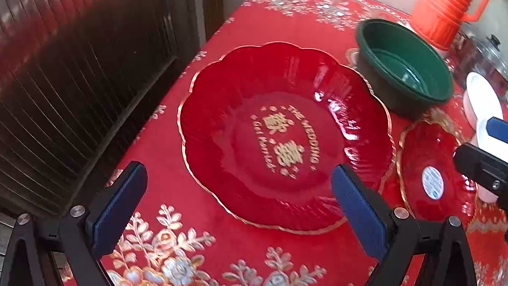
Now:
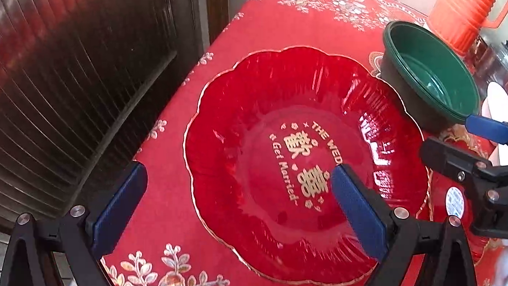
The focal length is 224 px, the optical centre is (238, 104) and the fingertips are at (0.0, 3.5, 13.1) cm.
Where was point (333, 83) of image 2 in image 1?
[307, 73]
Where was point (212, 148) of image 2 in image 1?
[203, 123]
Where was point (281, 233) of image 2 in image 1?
[261, 193]
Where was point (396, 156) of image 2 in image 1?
[363, 132]
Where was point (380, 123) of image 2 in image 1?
[349, 105]
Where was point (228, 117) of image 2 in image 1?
[216, 100]
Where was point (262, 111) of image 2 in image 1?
[245, 95]
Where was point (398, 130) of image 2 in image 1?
[365, 110]
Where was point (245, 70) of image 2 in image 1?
[230, 62]
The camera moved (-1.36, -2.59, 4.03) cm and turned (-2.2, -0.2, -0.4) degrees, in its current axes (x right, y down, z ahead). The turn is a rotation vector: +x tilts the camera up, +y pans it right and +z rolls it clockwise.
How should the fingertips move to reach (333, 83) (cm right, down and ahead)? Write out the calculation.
Match in image 1: (307, 73)
Lens distortion: too large to triangulate
Depth by eye ~ 20.3 cm
Right of the camera ~ 9.2 cm
Down from the camera ~ -2.0 cm
Offset = (right, down, depth) - fingertips = (9.2, -2.0, 20.3) - (0.0, 3.5, 13.1) = (9.2, -5.5, 7.2) cm
Between the fingers? no
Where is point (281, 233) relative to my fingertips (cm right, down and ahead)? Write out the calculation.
Match in image 1: (261, 193)
Lens distortion: too large to triangulate
Depth by eye ~ 14.6 cm
Right of the camera ~ 3.2 cm
Down from the camera ~ 9.7 cm
Offset = (right, down, depth) - fingertips = (3.2, 9.7, 14.6) - (0.0, 3.5, 13.1) = (3.2, 6.2, 1.5) cm
Between the fingers? no
